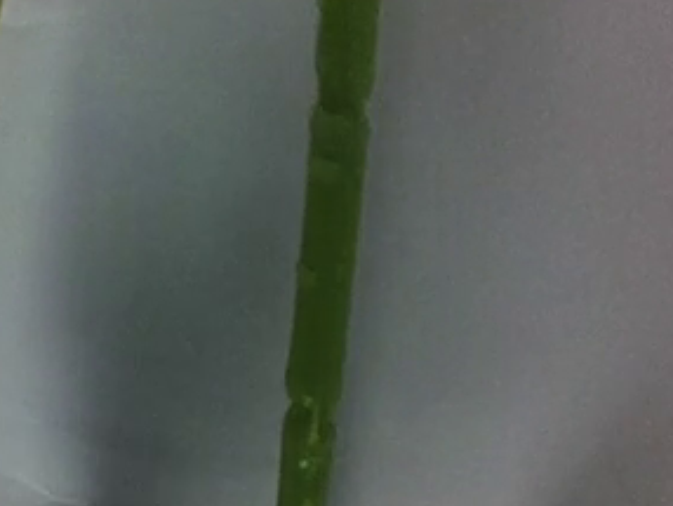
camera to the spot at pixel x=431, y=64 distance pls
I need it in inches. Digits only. 3.0
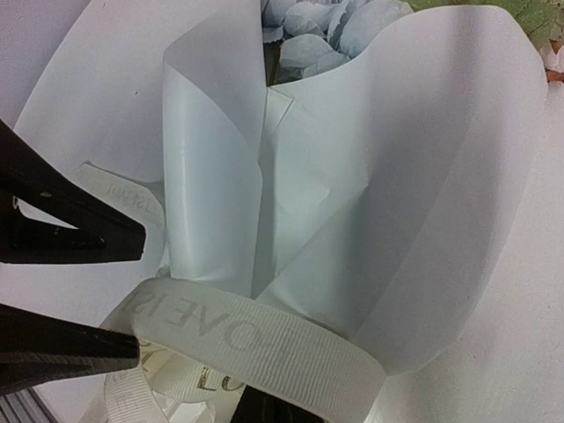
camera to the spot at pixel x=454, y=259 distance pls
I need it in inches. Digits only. 3.0
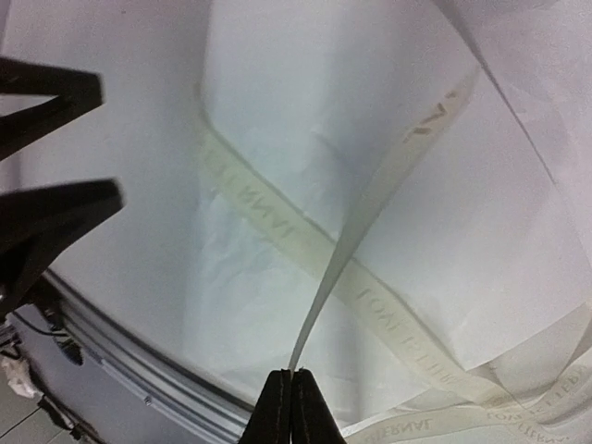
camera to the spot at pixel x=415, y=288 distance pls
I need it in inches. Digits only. 6.1
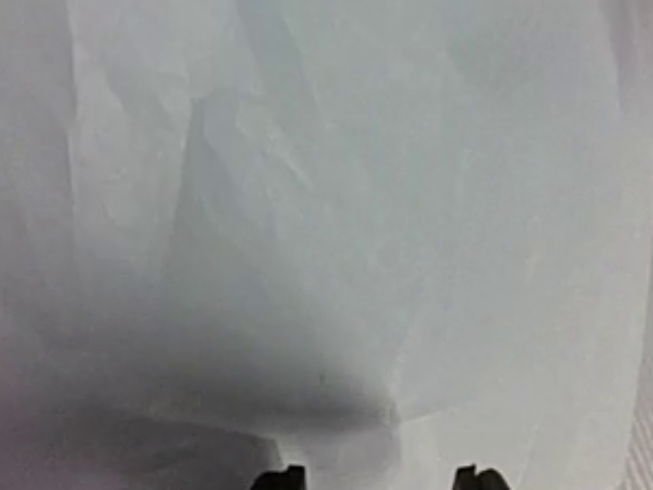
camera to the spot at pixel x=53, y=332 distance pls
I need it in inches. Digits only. 4.9
